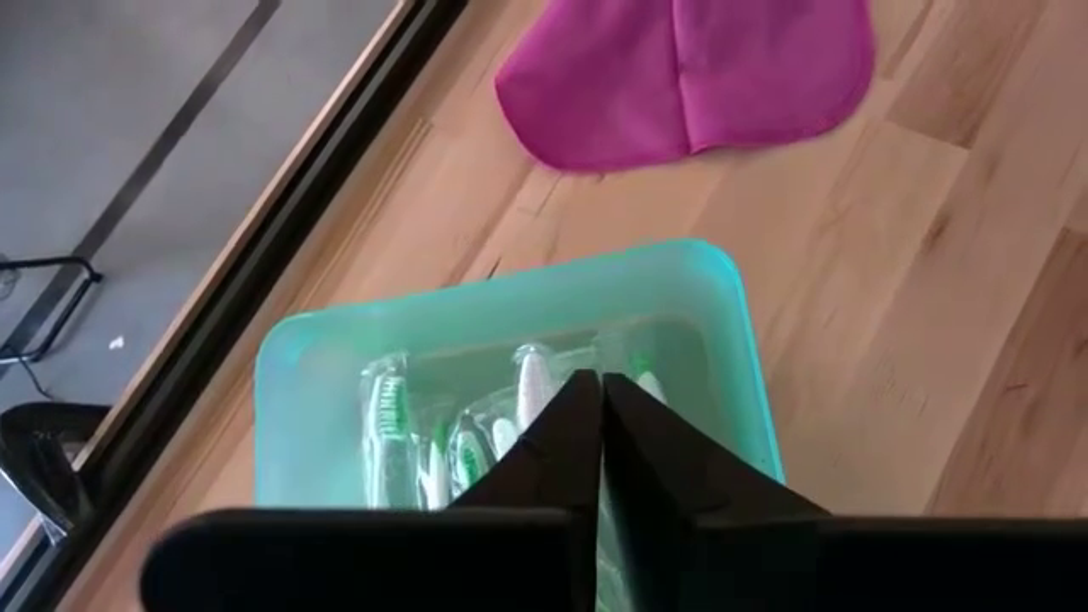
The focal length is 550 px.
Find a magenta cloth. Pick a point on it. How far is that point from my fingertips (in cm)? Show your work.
Where the fingertips would meet: pixel (598, 406), depth ≈ 11.0 cm
Magenta cloth: pixel (640, 82), depth ≈ 28.5 cm
Ahead = object depth − fingertip depth = 28.5 − 11.0 = 17.5 cm
Right of the fingertips ≈ 3.8 cm
Down from the fingertips ≈ -13.7 cm
Distance = √(ahead² + right² + down²) = √(17.5² + 3.8² + (-13.7)²) = 22.5 cm
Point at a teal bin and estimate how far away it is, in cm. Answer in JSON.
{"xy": [473, 323], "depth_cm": 24.6}
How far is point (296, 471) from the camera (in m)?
0.221
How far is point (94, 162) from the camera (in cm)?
159.7
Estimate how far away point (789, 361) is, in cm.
23.9
